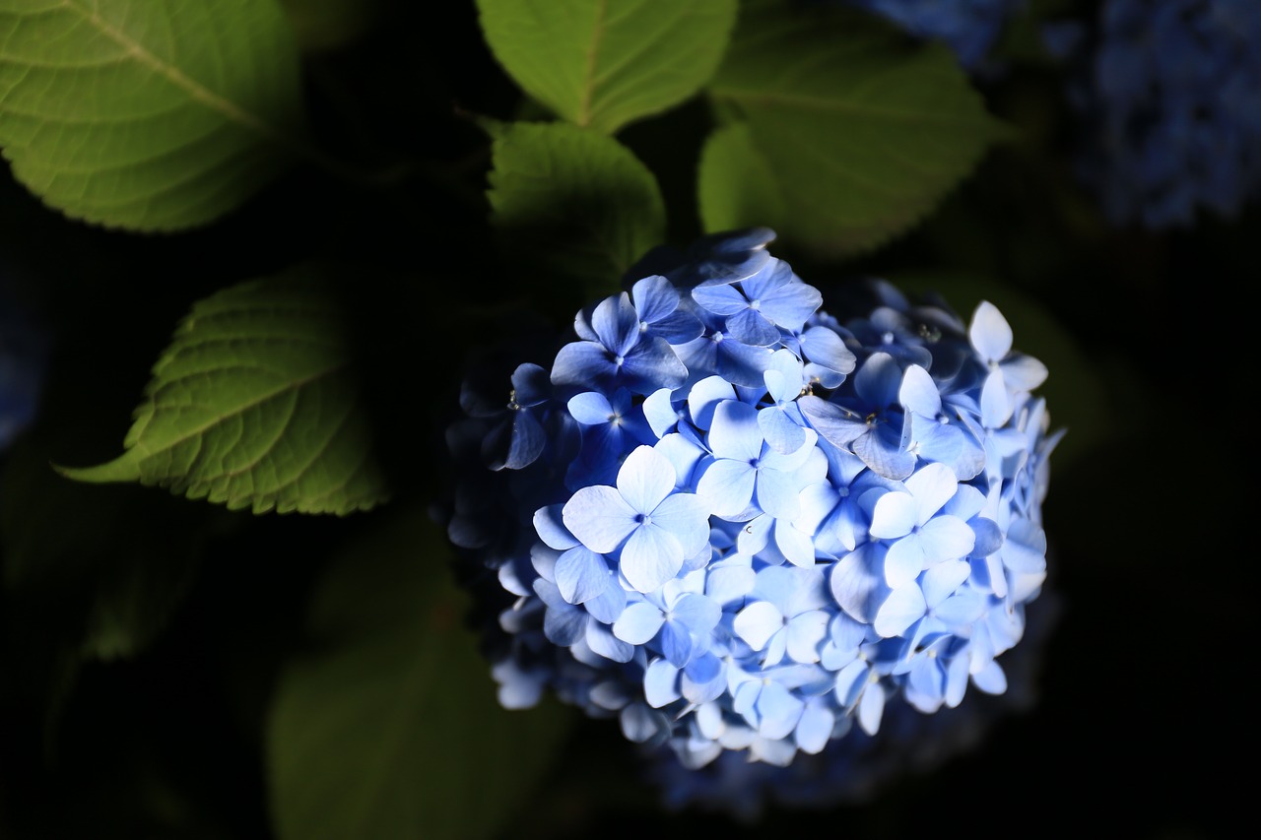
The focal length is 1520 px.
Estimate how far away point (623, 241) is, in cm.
40.8
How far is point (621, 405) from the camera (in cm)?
35.1
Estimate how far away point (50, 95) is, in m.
0.40
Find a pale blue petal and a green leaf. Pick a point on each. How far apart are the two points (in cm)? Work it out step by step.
Pale blue petal: at (860, 582), depth ≈ 36.2 cm
Green leaf: at (255, 407), depth ≈ 39.3 cm
Gap in the image plane ≈ 15.8 cm
Depth gap = 39.3 − 36.2 = 3.1 cm
Distance = √(gap in the image plane² + depth gap²) = √(15.8² + 3.1²) = 16.1 cm
